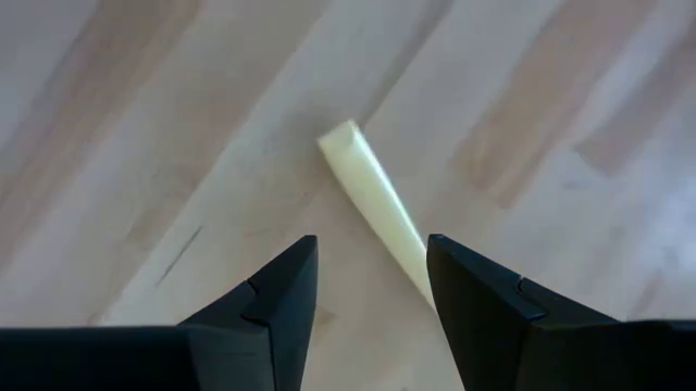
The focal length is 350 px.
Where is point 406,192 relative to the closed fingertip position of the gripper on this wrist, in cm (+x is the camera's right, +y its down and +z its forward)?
(1.9, -1.8, 6.5)

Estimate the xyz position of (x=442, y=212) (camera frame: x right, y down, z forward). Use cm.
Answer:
(4.8, 1.0, 17.8)

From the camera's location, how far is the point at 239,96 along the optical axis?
0.523 feet

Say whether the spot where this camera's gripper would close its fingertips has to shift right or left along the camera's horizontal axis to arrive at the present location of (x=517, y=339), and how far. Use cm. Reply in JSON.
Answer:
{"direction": "right", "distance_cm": 2.0}

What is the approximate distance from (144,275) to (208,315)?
0.397 feet

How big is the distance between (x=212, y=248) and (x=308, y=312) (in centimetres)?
9.1

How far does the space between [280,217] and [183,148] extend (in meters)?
0.053

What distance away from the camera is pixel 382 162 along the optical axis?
0.171 m

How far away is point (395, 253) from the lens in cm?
17.0

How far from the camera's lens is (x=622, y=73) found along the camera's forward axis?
0.614 feet

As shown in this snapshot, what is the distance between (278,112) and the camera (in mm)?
162

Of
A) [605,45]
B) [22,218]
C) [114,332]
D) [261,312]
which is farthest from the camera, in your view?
[605,45]

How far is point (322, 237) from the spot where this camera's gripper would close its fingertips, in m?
0.065

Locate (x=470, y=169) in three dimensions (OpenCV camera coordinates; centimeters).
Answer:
(6.3, -1.1, 17.8)

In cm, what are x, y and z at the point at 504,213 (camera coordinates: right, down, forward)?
(8.2, 1.1, 18.3)

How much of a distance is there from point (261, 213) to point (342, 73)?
0.247 feet

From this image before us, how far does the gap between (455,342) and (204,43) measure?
15.2 cm

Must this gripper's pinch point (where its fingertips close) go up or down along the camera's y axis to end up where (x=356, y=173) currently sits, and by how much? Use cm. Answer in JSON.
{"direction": "up", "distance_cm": 2.7}

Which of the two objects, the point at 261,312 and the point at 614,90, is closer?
the point at 261,312

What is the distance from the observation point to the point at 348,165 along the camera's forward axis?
0.156m

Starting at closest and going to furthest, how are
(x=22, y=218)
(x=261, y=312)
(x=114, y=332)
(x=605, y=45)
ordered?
(x=114, y=332)
(x=261, y=312)
(x=22, y=218)
(x=605, y=45)

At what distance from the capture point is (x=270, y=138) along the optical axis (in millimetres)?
163

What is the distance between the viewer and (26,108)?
147mm

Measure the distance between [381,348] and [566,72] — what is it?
17.1cm

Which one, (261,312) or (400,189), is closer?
(261,312)

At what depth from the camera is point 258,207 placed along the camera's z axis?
164 millimetres
